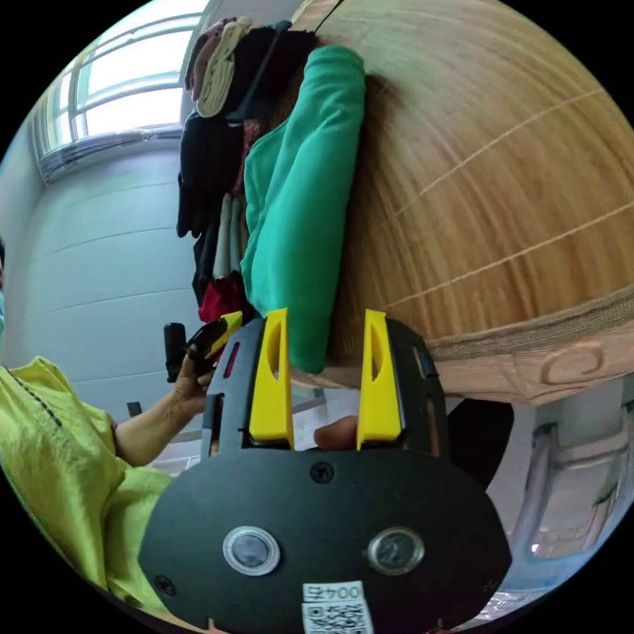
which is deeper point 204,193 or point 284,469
point 204,193
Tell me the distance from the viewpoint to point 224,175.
approx. 547 millimeters
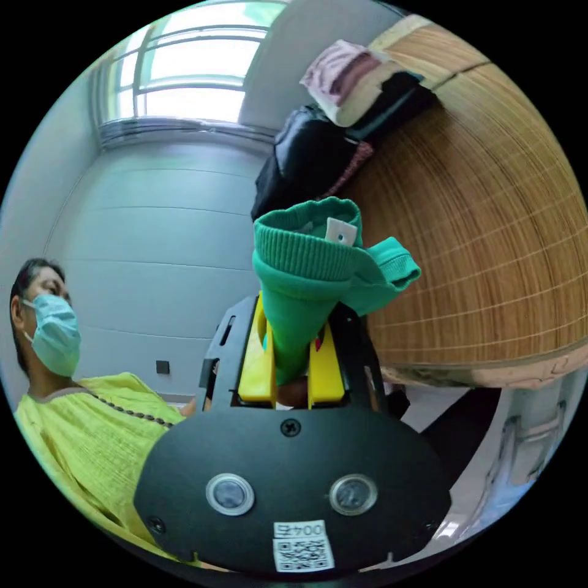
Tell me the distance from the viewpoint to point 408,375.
approx. 323 millimeters
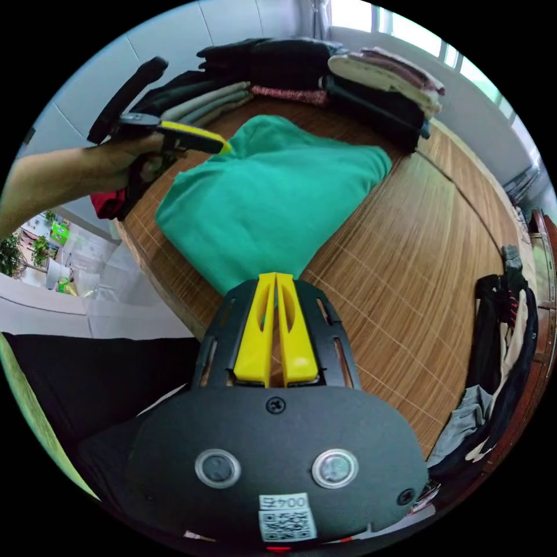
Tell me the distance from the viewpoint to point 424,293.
approx. 219 millimeters
